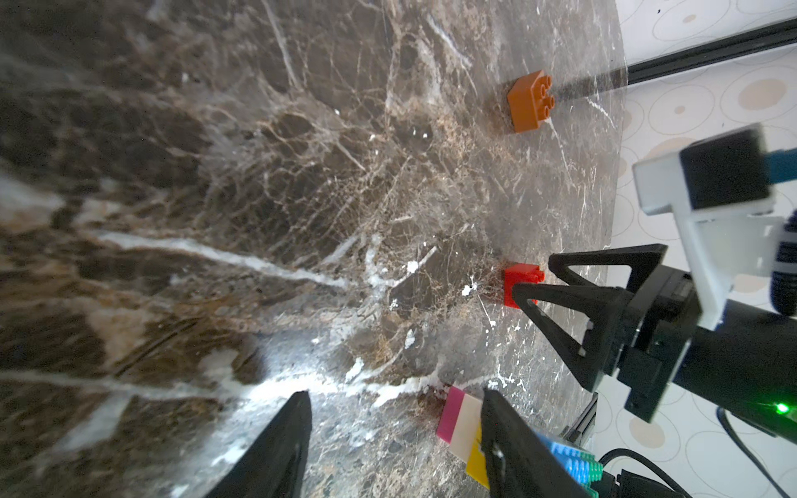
Can you estimate how wide the small orange studded plastic brick at x=529, y=99 actually is in centimeters? Return JSON.
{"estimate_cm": 3.8}
